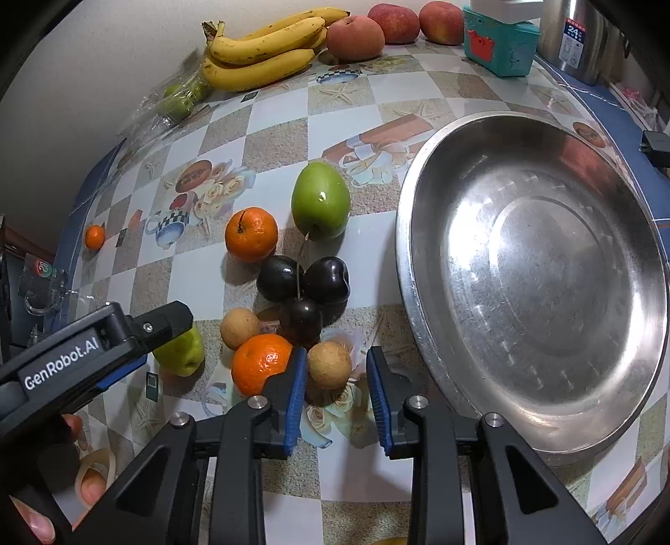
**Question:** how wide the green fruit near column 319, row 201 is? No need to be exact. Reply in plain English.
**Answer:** The green fruit near column 319, row 201 has a width of 3 centimetres.

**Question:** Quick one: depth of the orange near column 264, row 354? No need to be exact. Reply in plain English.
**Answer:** The distance from the camera to the orange near column 264, row 354 is 12 centimetres.

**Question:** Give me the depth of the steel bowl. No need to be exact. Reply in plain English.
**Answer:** From the look of it, the steel bowl is 13 centimetres from the camera.

